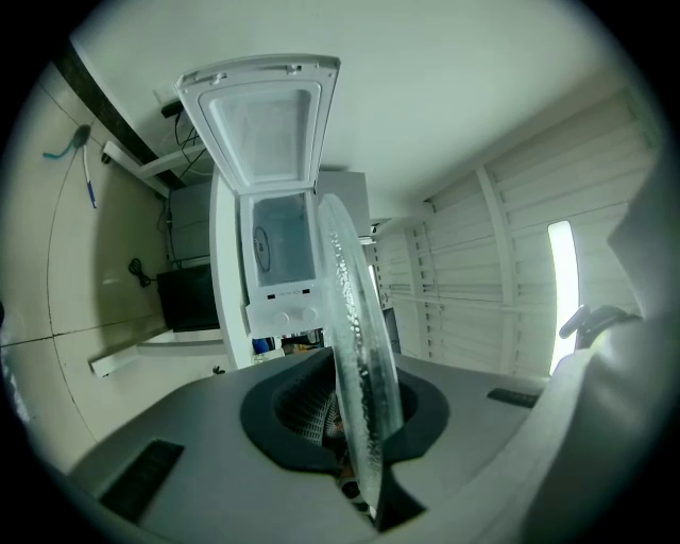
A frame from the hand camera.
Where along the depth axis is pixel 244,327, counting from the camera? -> 39.7 cm.
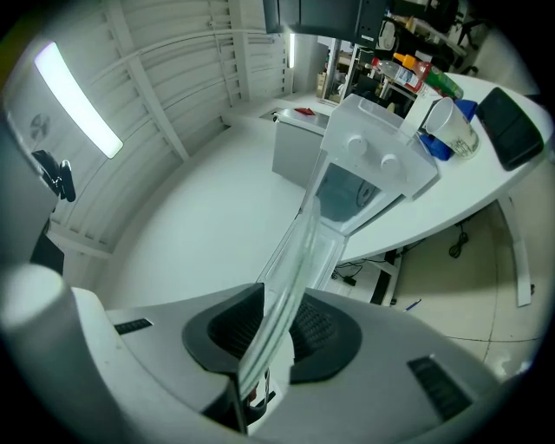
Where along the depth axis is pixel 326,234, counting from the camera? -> 54.4 cm.
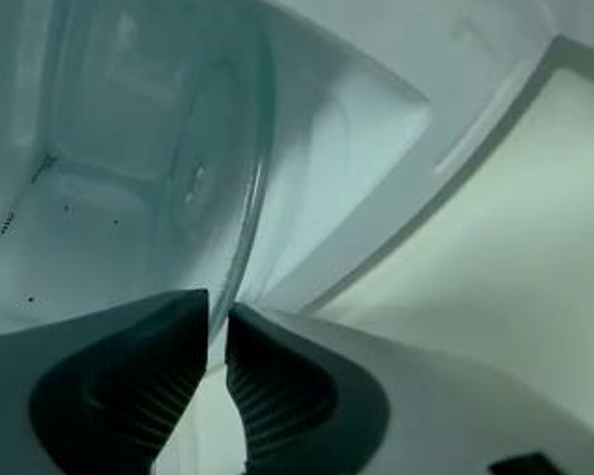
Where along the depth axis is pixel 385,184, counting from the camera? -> 8.4 cm.
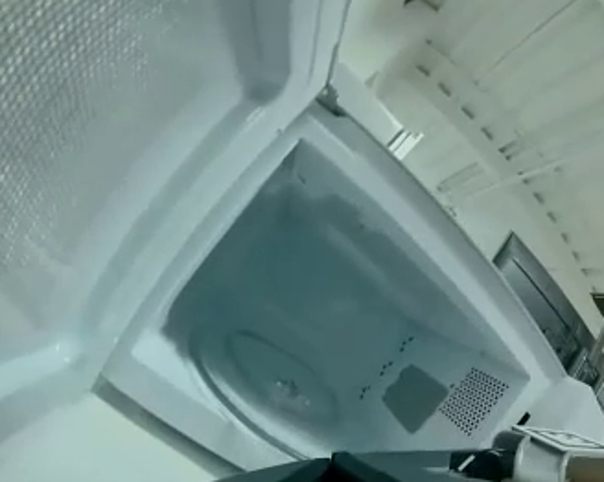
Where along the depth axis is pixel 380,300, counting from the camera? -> 42.1 cm.
